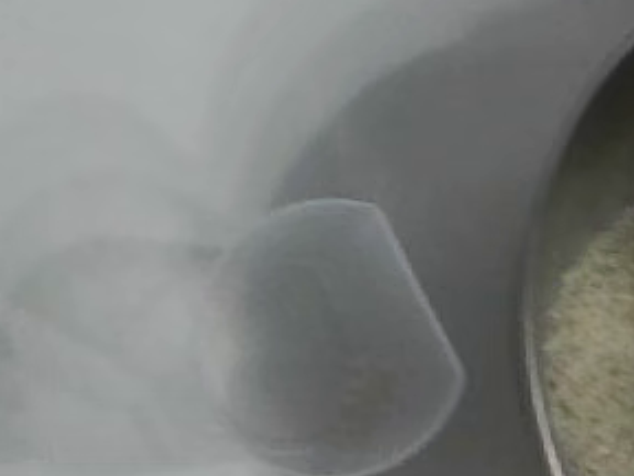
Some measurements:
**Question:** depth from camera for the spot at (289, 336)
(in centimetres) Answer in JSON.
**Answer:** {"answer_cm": 36.8}

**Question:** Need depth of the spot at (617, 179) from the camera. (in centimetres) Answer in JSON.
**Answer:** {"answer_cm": 38.4}

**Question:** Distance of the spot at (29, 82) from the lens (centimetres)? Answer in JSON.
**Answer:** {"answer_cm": 36.9}

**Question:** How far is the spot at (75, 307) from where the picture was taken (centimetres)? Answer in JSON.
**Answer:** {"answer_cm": 35.8}

